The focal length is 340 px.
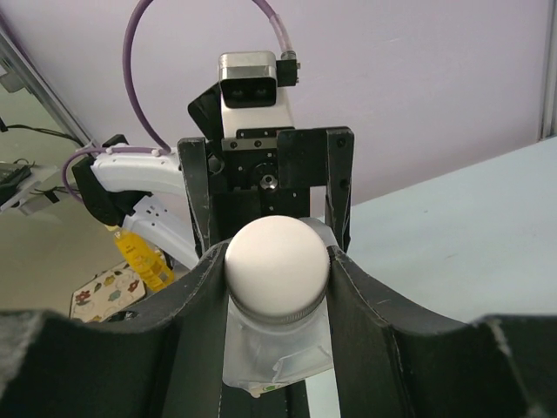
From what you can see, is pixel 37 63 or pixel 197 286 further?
pixel 37 63

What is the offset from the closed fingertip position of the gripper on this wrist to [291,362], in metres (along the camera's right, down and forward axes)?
(0.006, 0.060, 0.022)

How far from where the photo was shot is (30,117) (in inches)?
28.34

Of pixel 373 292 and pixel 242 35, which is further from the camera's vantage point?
pixel 242 35

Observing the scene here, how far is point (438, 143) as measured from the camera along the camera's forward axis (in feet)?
2.75

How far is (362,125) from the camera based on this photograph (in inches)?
31.47

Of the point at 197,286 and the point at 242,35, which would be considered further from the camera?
the point at 242,35

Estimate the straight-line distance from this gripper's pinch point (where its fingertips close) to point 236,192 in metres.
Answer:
0.16

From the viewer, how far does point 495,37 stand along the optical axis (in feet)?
2.33

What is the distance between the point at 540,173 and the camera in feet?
2.36

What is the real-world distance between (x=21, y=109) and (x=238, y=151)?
26.80 inches

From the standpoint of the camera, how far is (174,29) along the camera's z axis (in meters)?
0.66

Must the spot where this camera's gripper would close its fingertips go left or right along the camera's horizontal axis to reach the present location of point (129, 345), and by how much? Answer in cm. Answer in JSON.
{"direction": "left", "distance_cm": 2.1}

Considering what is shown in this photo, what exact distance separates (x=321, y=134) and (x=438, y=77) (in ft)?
2.01

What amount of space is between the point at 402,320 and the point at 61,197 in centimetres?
92.8

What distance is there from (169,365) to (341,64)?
29.54 inches

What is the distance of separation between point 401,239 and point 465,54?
422 millimetres

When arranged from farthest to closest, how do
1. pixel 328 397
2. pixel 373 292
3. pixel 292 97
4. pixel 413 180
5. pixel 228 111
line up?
pixel 413 180, pixel 292 97, pixel 328 397, pixel 228 111, pixel 373 292

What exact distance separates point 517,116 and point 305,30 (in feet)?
1.82

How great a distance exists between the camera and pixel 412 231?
2.374 feet

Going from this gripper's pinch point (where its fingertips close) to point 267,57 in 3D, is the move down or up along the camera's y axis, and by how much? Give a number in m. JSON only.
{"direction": "up", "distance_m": 0.130}

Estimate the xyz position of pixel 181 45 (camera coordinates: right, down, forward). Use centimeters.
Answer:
(-20.1, -33.1, 67.4)

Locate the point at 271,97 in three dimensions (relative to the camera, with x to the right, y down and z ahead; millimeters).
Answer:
(-9, -92, 275)

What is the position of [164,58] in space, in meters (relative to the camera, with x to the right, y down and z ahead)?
(-0.238, -0.310, 0.686)

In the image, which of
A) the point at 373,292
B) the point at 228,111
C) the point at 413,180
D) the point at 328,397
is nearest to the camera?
the point at 373,292

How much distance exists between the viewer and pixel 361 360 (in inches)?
3.28

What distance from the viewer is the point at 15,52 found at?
24.81 inches
